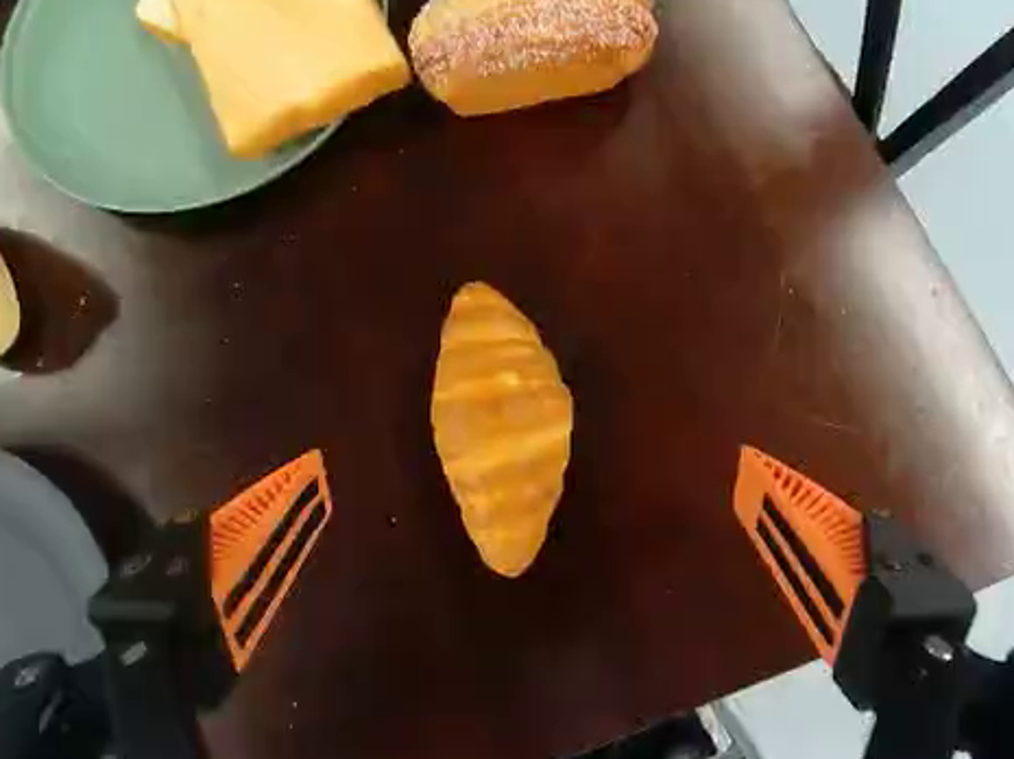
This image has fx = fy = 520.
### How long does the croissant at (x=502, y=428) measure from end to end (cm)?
Around 13.3 cm

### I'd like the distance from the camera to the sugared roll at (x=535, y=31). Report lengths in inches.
Around 10.3 in

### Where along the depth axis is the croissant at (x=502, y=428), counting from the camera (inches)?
Around 9.2 in

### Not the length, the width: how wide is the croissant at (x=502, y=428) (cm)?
Around 6.5 cm

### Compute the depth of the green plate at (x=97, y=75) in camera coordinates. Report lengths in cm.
Around 32.4 cm

